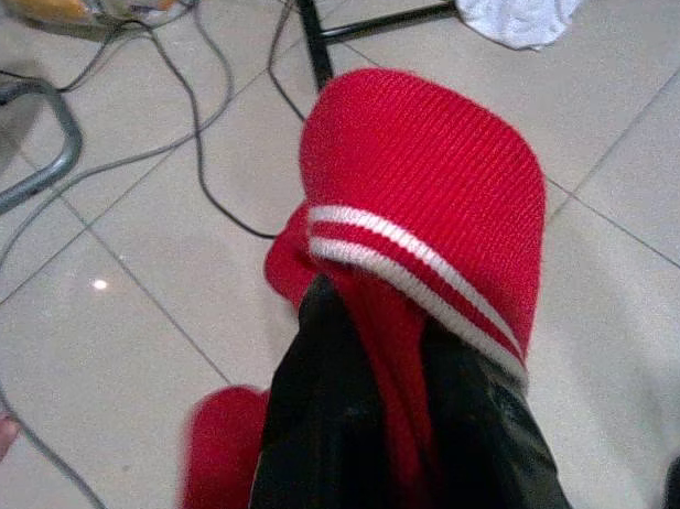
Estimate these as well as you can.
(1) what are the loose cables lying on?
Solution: the tiled floor
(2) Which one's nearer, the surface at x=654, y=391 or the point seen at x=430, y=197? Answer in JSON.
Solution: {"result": "point seen at x=430, y=197"}
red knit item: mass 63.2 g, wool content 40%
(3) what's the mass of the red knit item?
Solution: the red knit item has a mass of 63.2 g.
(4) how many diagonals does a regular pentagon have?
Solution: a regular pentagon has five diagonals.
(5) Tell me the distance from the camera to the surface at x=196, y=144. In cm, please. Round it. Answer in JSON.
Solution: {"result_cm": 81}
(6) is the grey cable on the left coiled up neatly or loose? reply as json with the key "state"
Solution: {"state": "loose"}
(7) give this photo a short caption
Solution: red knit with white stripes held over a tiled floor
